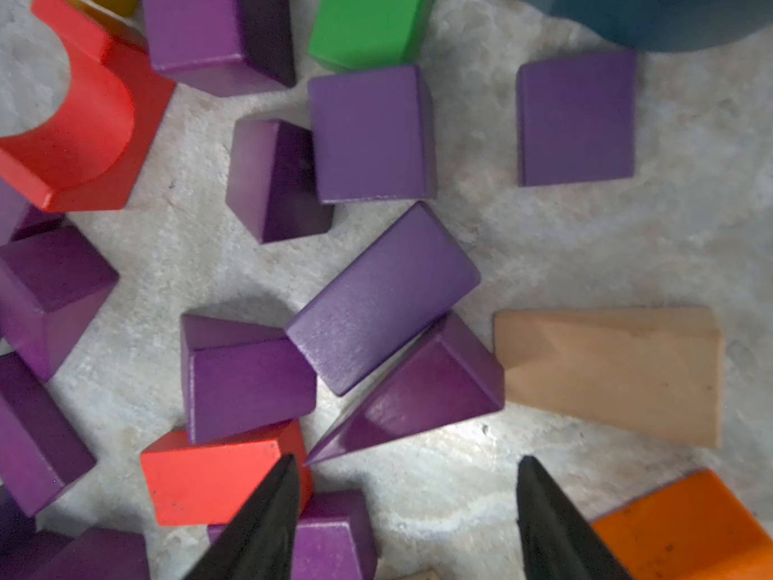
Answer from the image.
**Question:** Starting from the middle of the photo, should the arm slide left or right to avoid the orange block located at [688, 535]?
**Answer:** left

**Question:** Counting pixel rows from the top of the image, which of the purple wedge brick located at [416, 389] or the orange block located at [688, 535] has the lower row index?
**Answer:** the purple wedge brick

**Question:** Where, right or left, would the orange block located at [688, 535] be in a left-right mirrored copy of the picture?
**Answer:** left

**Question:** Sweeping sideways from the photo's centre, which direction gets you to the edge without ever passing the red block located at [209, 477], left or right?
**Answer:** right

**Question:** If the red block located at [209, 477] drifted to the right in the image, would it gain clearance from the purple wedge brick located at [416, 389]?
**Answer:** no

